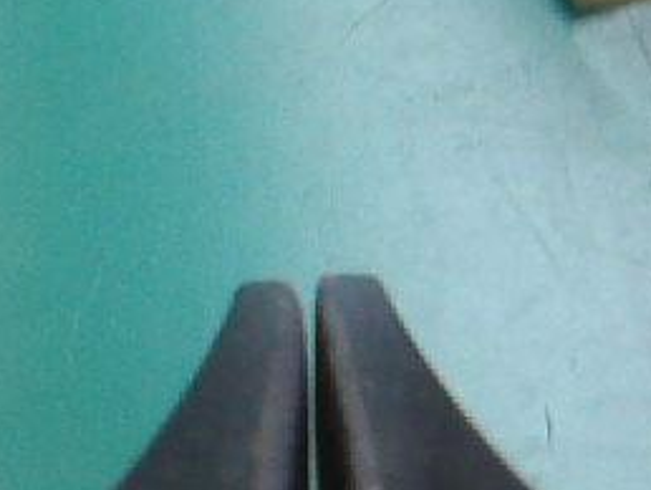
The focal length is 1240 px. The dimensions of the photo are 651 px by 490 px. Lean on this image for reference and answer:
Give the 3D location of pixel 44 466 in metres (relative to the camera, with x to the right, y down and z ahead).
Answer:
(-0.065, 0.050, 0.300)

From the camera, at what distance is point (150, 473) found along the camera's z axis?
0.087 metres

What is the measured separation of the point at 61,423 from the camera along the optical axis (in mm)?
303

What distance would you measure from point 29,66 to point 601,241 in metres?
0.158

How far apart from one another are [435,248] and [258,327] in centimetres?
21.3

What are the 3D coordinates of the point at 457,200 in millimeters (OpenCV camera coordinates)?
(34, -11, 321)

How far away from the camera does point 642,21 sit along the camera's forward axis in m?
0.339

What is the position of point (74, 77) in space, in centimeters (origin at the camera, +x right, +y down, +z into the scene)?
(-6.8, -4.5, 33.6)

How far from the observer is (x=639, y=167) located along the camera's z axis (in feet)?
1.062

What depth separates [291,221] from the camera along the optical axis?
0.320 m

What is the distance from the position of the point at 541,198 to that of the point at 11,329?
136 mm

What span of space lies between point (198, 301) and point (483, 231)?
73 mm

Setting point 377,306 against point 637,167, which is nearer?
point 377,306

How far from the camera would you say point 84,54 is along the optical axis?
33.8 centimetres

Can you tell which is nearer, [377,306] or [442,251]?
[377,306]

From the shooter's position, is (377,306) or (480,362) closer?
(377,306)

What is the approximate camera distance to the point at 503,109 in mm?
330

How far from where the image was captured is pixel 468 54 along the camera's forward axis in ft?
1.103

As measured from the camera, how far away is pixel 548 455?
29.9 cm

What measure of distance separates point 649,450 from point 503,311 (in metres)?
0.044
